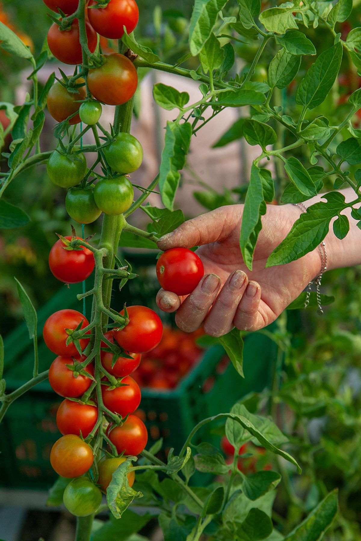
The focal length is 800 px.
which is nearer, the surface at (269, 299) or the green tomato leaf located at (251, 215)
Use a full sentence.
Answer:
Out of the surface at (269, 299) and the green tomato leaf located at (251, 215), closest to the camera is the green tomato leaf located at (251, 215).
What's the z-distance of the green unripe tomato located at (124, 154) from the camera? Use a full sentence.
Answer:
In this image, the depth of the green unripe tomato located at (124, 154) is roughly 56.5 centimetres.
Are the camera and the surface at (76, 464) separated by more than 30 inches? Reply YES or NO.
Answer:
NO
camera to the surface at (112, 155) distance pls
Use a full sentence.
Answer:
The range from the camera to the surface at (112, 155) is 56.6 centimetres.
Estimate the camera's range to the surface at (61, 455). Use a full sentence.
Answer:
The surface at (61, 455) sits 59.3 centimetres from the camera.
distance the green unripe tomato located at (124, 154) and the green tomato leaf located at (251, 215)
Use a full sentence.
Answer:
In the real scene, the green unripe tomato located at (124, 154) and the green tomato leaf located at (251, 215) are separated by 11.4 centimetres, point to point.
